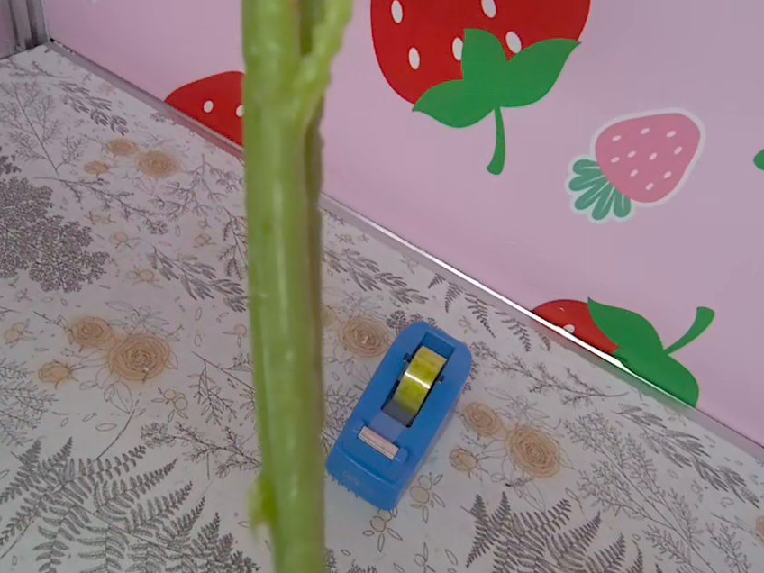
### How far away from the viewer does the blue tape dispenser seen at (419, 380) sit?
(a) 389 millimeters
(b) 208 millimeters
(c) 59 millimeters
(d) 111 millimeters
(a) 389 millimeters

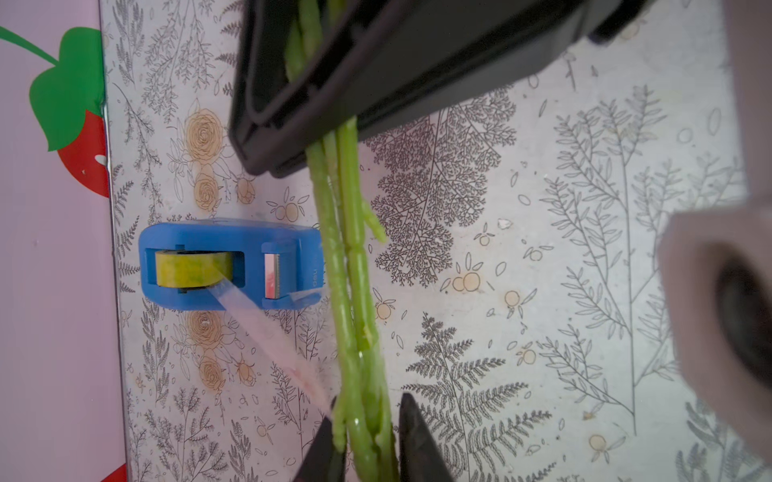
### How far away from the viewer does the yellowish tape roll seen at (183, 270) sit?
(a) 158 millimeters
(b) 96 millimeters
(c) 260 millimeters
(a) 158 millimeters

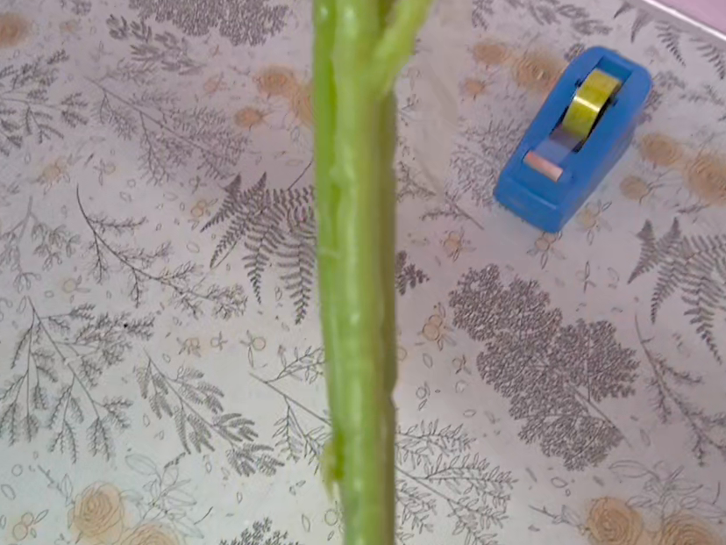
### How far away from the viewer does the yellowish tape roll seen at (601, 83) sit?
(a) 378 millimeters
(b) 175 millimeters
(a) 378 millimeters

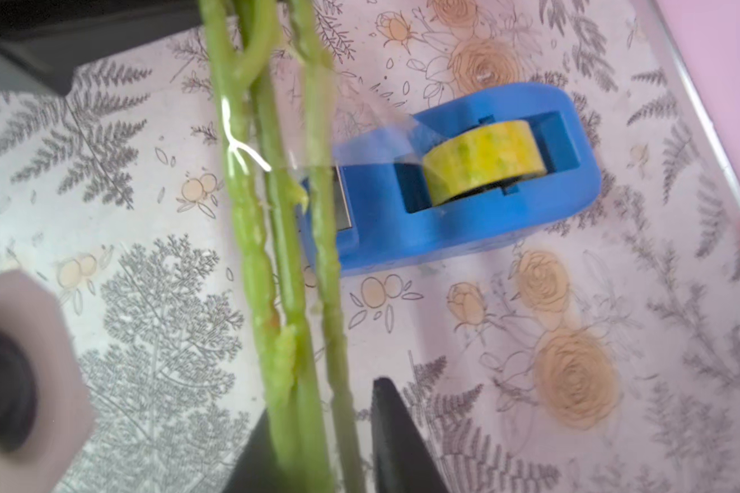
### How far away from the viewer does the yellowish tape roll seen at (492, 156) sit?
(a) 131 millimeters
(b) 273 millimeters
(a) 131 millimeters

